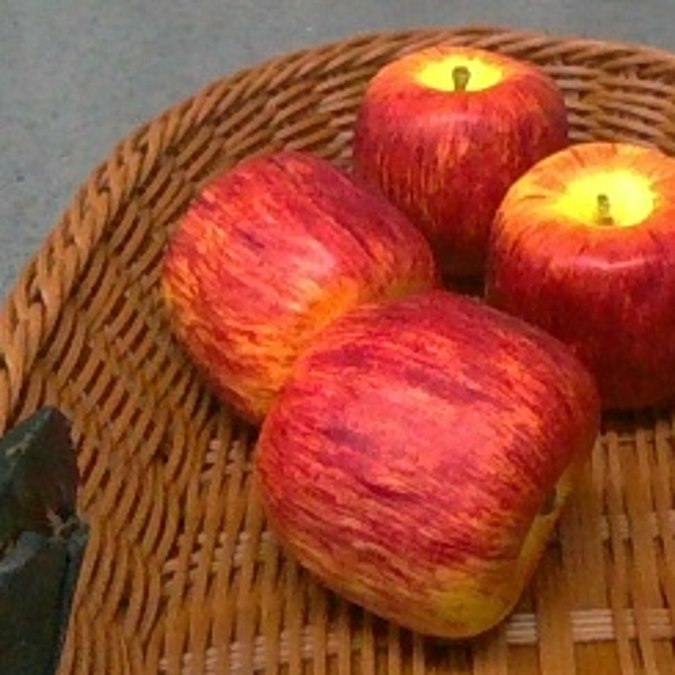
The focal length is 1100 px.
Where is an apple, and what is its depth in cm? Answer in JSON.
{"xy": [425, 444], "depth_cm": 21.6}
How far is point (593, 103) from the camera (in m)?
0.394
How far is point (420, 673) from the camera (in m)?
0.237
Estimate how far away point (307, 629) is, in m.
0.246
